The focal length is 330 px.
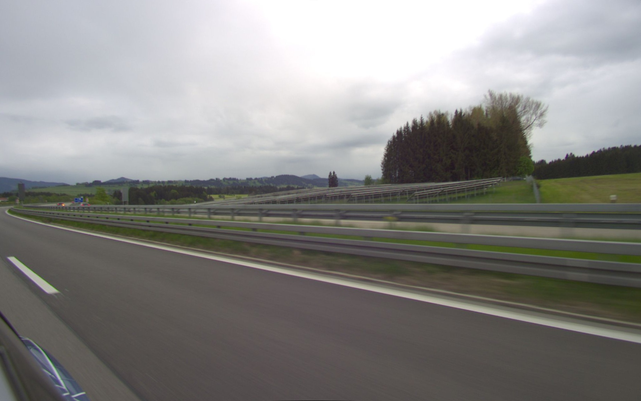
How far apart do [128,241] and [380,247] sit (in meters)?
11.7

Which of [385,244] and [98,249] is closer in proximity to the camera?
[385,244]

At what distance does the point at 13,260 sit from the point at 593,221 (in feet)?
46.3

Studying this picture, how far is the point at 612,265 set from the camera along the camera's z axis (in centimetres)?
435

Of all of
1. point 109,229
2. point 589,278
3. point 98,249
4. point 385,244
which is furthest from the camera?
point 109,229

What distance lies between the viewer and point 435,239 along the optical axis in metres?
6.19

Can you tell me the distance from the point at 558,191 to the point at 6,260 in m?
61.1

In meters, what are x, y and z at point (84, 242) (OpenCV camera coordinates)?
(-9.57, 1.73, 13.83)

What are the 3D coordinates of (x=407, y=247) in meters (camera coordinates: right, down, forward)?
(1.75, 0.88, 6.31)

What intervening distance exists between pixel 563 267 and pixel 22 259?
495 inches

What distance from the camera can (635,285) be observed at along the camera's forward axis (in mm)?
4368

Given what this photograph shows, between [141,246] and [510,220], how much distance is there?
466 inches

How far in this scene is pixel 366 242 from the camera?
22.7 feet

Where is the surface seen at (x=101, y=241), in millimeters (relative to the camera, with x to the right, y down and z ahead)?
(-9072, 1731, 14112)

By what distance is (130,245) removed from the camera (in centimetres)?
1260

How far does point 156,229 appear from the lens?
13797 millimetres

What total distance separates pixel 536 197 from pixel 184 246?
156 feet

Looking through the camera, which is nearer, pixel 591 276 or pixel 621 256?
pixel 591 276

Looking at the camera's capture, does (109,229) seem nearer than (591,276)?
No

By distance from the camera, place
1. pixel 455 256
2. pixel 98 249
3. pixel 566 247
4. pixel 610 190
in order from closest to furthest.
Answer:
1. pixel 566 247
2. pixel 455 256
3. pixel 98 249
4. pixel 610 190

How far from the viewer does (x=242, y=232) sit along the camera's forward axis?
969cm

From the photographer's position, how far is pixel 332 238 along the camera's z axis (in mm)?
8714

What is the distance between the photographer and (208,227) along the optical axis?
1254cm
